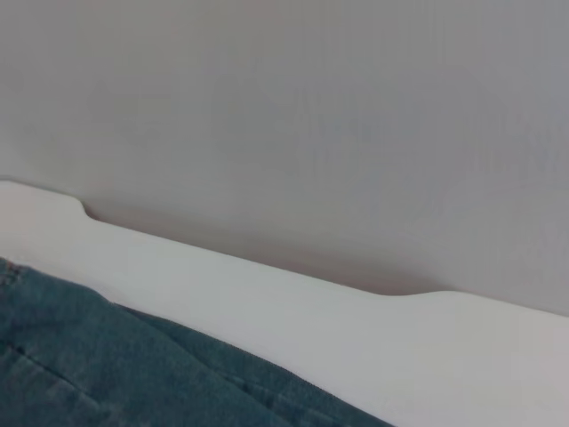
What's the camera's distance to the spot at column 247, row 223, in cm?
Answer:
approximately 44.9 cm
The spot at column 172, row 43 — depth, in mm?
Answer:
approximately 370 mm
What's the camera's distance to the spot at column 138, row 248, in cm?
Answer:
approximately 47.3 cm
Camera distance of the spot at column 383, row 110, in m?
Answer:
approximately 0.323 m
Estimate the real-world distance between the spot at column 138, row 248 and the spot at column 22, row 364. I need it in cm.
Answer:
approximately 13.4 cm
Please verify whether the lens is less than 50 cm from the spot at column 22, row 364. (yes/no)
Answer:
yes
